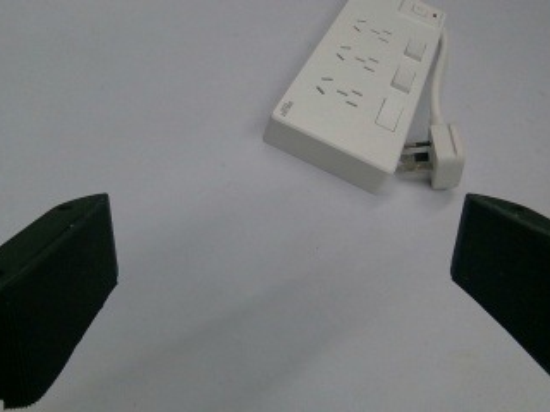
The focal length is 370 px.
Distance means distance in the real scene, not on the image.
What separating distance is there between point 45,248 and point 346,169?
20.0 centimetres

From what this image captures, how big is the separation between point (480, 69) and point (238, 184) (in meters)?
0.27

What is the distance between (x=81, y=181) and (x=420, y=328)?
21.1 centimetres

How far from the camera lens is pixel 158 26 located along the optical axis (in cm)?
30.0

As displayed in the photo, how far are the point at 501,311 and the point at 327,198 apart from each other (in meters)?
0.16

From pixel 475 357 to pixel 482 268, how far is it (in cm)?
14.7

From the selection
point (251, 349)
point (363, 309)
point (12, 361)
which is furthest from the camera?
point (363, 309)

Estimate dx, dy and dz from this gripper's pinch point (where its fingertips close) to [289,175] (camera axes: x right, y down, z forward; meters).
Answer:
(0.004, -0.022, 0.134)

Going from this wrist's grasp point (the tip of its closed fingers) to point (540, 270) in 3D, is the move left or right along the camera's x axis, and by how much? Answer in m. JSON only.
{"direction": "right", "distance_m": 0.048}

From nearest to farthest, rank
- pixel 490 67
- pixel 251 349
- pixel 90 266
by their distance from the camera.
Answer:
1. pixel 90 266
2. pixel 251 349
3. pixel 490 67

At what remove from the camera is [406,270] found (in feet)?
0.74

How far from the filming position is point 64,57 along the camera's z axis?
0.861 ft

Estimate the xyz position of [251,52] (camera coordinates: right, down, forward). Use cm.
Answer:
(-1.9, -12.6, 30.5)

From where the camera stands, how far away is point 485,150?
0.29 m

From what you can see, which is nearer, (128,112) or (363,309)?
(363,309)

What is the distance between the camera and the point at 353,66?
279 mm

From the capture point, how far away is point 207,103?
0.27 meters

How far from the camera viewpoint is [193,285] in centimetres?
19.6

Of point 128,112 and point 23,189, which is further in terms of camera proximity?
point 128,112

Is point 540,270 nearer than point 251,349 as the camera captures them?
Yes

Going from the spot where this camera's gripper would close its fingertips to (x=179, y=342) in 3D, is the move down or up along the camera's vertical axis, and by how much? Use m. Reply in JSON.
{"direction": "down", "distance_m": 0.065}

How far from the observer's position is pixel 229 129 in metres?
0.26

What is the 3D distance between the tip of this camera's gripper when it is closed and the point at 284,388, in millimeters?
109

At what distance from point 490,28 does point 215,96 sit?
0.31 metres

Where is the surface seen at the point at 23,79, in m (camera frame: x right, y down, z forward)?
(-0.171, -0.086, 0.245)

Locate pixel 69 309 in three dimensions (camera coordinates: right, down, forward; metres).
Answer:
(-0.042, 0.021, 0.073)

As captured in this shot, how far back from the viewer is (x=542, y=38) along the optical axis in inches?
15.90
